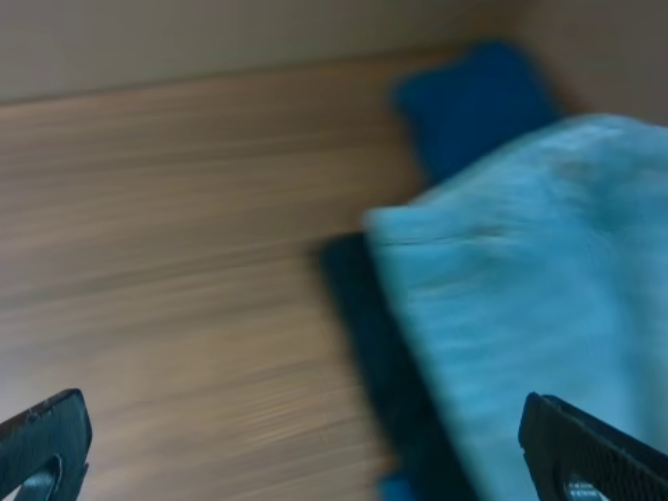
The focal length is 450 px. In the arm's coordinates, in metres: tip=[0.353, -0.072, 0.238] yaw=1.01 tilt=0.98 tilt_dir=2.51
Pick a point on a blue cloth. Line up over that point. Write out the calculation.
Blue cloth: pixel (478, 102)
Where the gripper would land: (273, 486)
Error right in the picture ≈ 0.182 m
Error up in the picture ≈ 0.341 m
Picture right, in the arm's axes = (cos(yaw), sin(yaw)) = (cos(1.01), sin(1.01)) = (0.532, 0.847)
Picture up, in the arm's axes = (-sin(yaw), cos(yaw)) = (-0.847, 0.532)
Move = error right × picture right + error up × picture up = 0.182 × (0.532, 0.847) + 0.341 × (-0.847, 0.532) = (-0.192, 0.336) m
New position = tip + move = (0.353, -0.072) + (-0.192, 0.336) = (0.161, 0.264) m
Distance to move = √((-0.192)² + 0.336²) = 0.387 m
Lined up already (within 0.02 m)? 0.387 ≥ 0.02, so no
